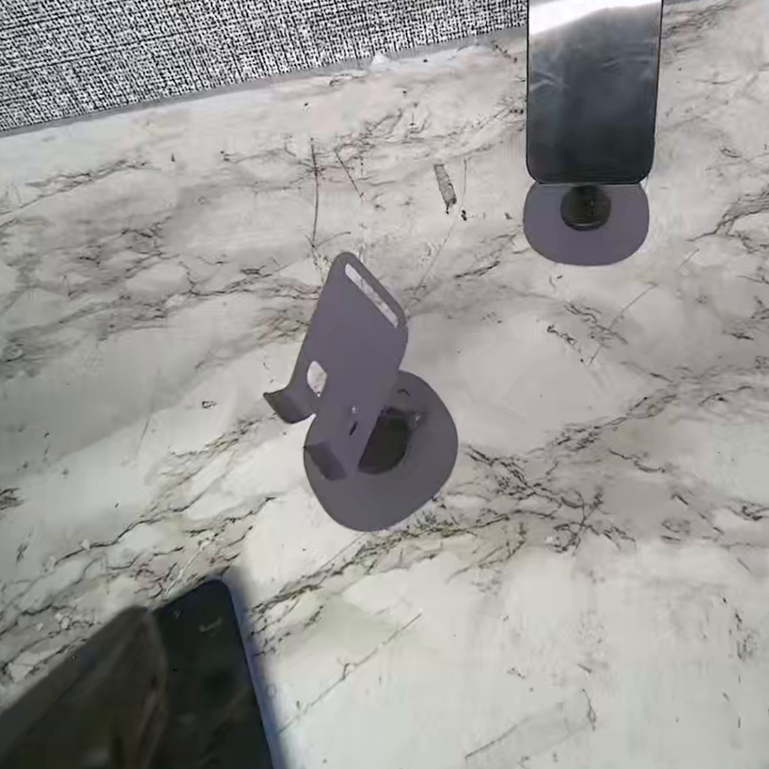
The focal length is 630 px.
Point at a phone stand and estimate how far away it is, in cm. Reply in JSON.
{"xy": [378, 395], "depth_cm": 28.0}
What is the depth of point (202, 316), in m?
0.43
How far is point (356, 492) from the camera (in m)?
0.35
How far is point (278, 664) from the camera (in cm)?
30.4
